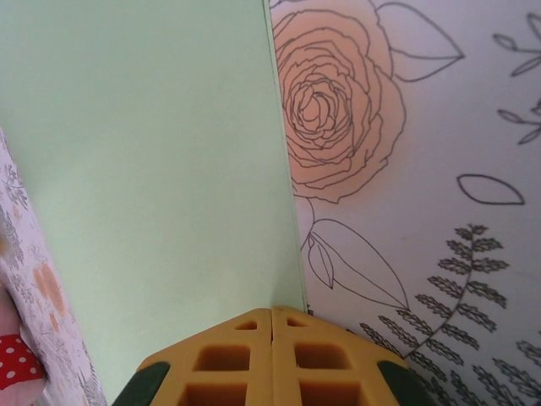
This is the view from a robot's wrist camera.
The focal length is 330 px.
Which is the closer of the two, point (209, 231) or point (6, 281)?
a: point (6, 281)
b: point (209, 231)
b: point (209, 231)
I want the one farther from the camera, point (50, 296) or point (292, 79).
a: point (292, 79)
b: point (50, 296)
b: point (50, 296)
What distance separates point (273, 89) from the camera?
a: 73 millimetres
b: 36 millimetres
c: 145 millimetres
a: 73 millimetres
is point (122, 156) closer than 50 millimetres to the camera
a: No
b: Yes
a: No
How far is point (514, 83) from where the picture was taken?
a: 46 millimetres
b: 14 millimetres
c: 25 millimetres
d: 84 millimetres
a: 46 millimetres
